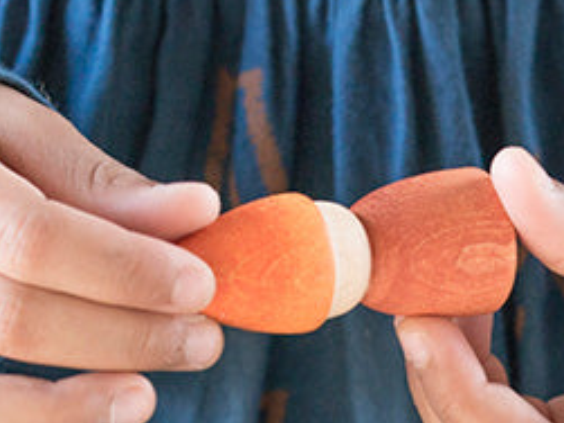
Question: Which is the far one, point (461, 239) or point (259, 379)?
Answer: Point (259, 379)

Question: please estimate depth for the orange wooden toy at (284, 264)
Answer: 15.7 inches

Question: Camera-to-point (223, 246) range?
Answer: 15.7 inches

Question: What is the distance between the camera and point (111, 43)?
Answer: 17.8 inches

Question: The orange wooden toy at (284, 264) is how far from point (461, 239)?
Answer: 1.5 inches

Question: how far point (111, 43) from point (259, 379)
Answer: 3.3 inches

